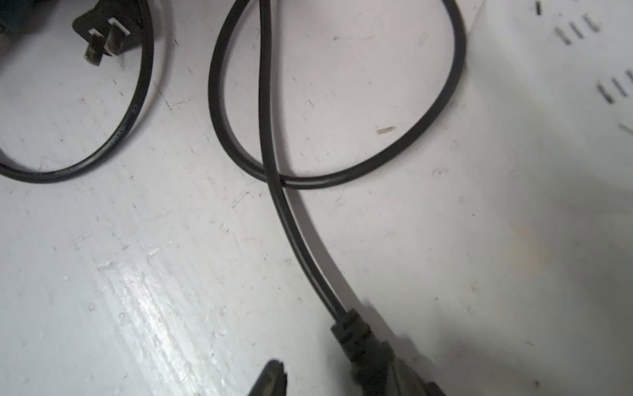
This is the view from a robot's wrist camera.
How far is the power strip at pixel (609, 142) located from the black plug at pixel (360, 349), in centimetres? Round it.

11 cm

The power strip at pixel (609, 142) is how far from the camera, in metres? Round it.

0.10 m

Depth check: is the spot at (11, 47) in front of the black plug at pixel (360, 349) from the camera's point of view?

nope

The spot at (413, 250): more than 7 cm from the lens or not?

yep

